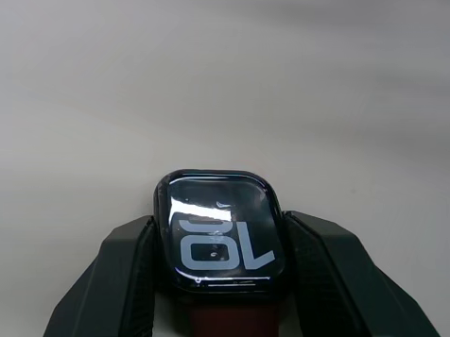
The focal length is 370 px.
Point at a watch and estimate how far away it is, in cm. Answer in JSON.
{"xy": [226, 262], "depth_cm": 8.8}
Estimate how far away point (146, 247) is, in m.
0.082
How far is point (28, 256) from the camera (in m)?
0.100
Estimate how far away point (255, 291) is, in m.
0.086
